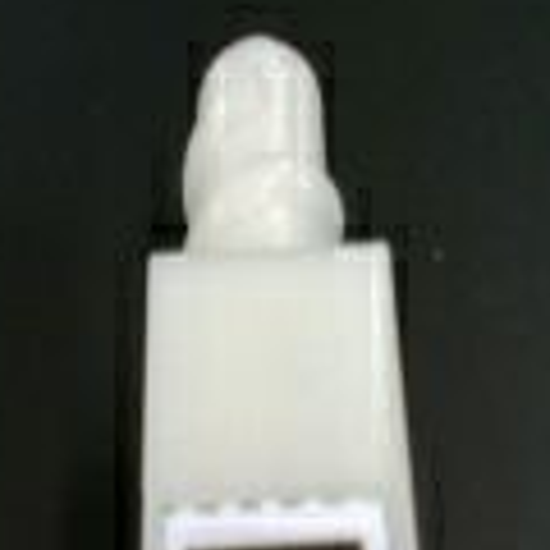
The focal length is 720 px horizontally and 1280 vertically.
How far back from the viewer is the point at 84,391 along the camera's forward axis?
0.380ft

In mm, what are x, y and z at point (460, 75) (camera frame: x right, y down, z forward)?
(35, -21, 139)

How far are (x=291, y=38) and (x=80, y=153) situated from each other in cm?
4.2

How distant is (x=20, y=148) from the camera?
131mm

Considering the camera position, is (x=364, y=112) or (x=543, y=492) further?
(x=364, y=112)

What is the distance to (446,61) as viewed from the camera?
5.53 inches

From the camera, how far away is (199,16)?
14.3 cm

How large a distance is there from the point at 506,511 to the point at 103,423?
6.3cm

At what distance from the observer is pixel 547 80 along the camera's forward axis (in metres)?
0.14

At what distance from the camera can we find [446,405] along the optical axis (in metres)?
0.12

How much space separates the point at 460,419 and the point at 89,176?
6.8cm

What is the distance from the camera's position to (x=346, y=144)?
0.438 feet

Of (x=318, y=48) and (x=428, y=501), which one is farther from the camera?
(x=318, y=48)

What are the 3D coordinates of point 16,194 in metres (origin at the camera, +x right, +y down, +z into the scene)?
(-0.046, -0.008, 0.128)

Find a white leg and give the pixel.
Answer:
(272,465)

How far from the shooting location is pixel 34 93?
0.14 m
